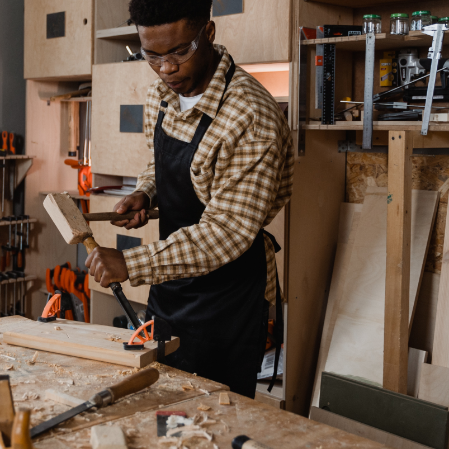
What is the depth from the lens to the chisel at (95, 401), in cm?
130.1
